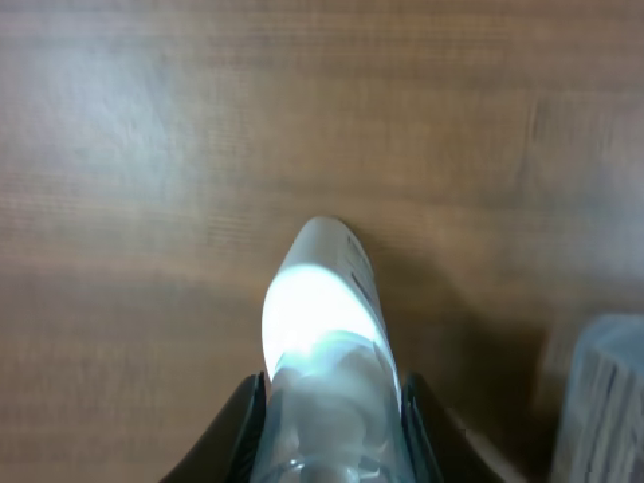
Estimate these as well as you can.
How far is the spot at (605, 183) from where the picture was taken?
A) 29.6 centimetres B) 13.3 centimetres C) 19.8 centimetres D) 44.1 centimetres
C
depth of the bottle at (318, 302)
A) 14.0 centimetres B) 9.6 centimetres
B
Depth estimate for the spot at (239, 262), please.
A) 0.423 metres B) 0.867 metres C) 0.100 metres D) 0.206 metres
D
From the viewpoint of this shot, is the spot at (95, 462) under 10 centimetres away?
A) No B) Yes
A
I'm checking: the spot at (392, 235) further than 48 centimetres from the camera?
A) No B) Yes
A
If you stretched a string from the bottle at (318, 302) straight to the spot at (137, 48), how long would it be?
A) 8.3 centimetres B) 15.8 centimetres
B
